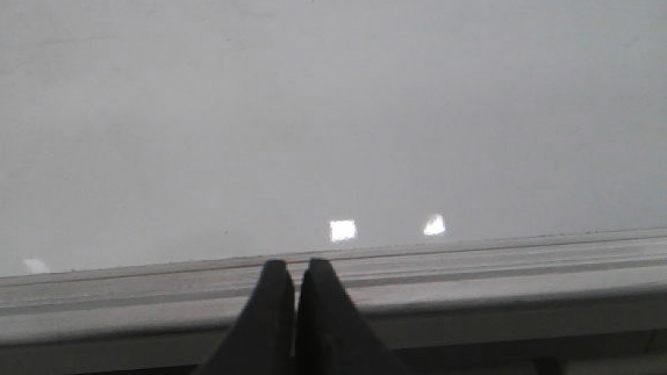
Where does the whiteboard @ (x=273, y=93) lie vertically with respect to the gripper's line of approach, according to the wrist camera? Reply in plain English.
The up/down offset of the whiteboard @ (x=273, y=93) from the tool axis, in the tool frame, is 0.9 centimetres up.
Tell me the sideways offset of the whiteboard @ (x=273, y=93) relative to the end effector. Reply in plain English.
Centering the tool tip on the whiteboard @ (x=273, y=93) calls for a sideways translation of 0.7 centimetres to the left.
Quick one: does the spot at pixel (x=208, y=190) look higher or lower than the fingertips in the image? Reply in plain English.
In the image, the spot at pixel (x=208, y=190) appears higher than the fingertips.
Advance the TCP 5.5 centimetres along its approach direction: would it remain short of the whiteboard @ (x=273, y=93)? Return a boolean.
true
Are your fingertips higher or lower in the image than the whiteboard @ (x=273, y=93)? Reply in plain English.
In the image, the fingertips appear lower than the whiteboard @ (x=273, y=93).
